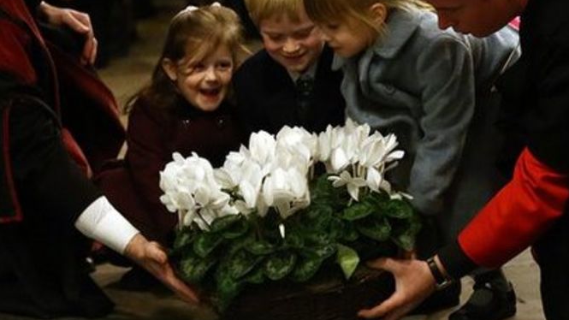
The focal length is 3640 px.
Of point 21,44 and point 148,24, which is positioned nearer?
point 21,44

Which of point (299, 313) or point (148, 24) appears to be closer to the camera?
point (299, 313)

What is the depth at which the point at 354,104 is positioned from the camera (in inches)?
344

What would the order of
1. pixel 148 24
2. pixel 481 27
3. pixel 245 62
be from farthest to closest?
pixel 148 24, pixel 245 62, pixel 481 27

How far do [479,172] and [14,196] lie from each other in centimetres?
112

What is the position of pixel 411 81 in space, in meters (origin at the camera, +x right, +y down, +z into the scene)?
(0.30, -0.18, 8.55)

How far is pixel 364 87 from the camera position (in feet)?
28.4

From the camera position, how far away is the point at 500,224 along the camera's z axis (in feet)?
26.0

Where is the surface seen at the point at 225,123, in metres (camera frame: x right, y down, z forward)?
(-0.15, -0.09, 9.37)

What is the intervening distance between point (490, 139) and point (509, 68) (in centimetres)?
74

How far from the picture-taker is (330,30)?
28.0ft

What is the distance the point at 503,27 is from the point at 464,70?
0.14m

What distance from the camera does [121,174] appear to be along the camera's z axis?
31.4 ft

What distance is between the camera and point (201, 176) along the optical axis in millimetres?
8070

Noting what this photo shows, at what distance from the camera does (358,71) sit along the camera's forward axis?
866 centimetres

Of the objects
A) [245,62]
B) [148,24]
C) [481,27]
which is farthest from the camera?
[148,24]

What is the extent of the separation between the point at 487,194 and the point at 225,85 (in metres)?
0.89

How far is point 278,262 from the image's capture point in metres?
7.89

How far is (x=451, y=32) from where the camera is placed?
8.46 meters

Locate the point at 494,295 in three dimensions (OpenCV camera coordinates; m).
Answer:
(0.51, 0.33, 8.88)

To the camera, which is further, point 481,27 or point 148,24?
point 148,24

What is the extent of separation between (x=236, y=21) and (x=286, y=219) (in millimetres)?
1306

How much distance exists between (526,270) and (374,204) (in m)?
1.71
